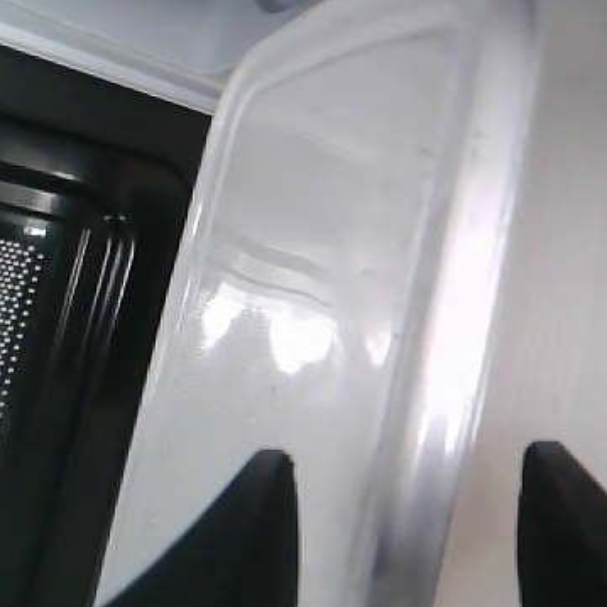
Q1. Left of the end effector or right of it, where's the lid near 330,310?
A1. Left

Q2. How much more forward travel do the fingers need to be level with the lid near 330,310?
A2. 48 millimeters

